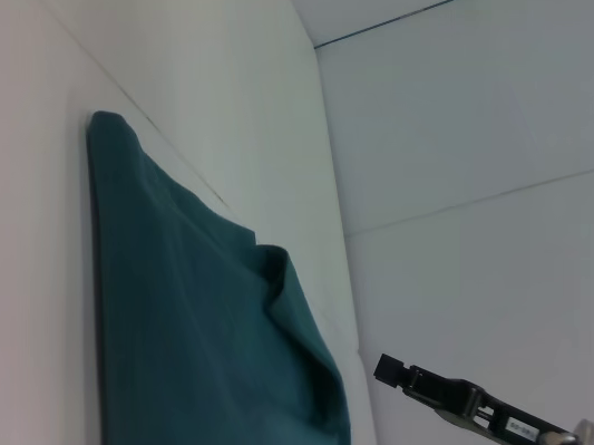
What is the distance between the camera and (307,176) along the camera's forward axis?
90.8 cm

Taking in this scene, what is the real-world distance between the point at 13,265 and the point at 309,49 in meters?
0.943

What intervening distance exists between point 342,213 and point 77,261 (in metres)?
0.748

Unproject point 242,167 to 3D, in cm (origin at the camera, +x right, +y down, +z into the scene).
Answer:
(-5.3, -5.3, 65.1)

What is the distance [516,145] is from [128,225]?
2.509 ft

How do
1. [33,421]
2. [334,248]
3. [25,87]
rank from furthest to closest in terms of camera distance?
[334,248] > [25,87] > [33,421]

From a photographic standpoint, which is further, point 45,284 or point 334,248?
point 334,248

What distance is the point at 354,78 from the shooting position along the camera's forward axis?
1.167 meters

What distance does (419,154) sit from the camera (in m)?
1.056

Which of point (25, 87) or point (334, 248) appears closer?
point (25, 87)

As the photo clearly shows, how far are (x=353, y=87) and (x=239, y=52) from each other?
45.2 cm

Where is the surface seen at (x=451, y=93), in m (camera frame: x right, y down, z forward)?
(0.245, -0.205, 1.080)

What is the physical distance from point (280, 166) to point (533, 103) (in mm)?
454

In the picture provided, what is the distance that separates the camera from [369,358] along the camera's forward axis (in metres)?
0.950

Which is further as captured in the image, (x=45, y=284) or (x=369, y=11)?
(x=369, y=11)

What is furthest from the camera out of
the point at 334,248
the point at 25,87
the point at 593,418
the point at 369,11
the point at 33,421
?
the point at 369,11

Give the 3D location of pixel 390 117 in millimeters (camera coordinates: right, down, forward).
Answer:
(152, -171, 1106)

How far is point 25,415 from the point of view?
0.933 ft

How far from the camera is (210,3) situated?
2.253 feet

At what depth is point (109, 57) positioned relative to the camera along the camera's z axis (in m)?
0.441

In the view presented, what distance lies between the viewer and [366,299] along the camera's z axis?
99.1cm

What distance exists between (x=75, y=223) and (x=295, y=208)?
0.467 meters

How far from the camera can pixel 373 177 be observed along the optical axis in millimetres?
1074
